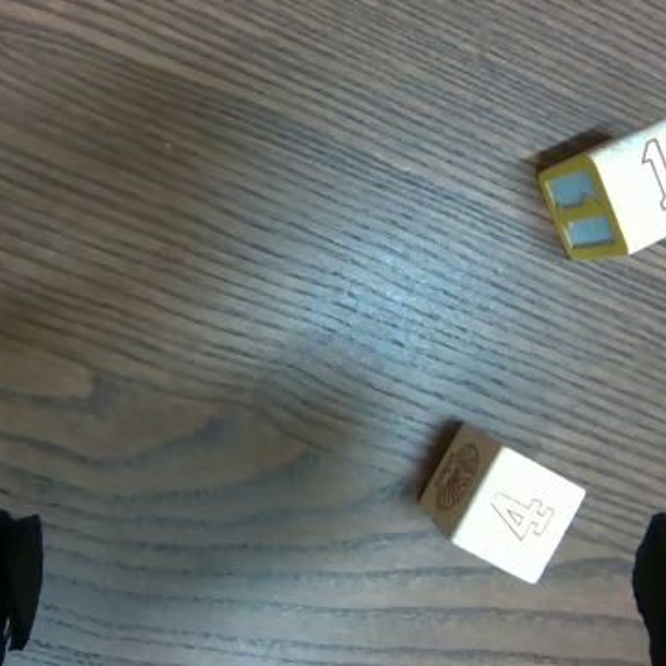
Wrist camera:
Can I get the width of the pale block at (500, 502)? Reply in plain English. -> Measured across, the pale block at (500, 502) comes to 3.8 cm.
Could you estimate how far the pale block at (500, 502) is from the camera? Reply in plain English. -> The depth at the pale block at (500, 502) is 16.2 cm.
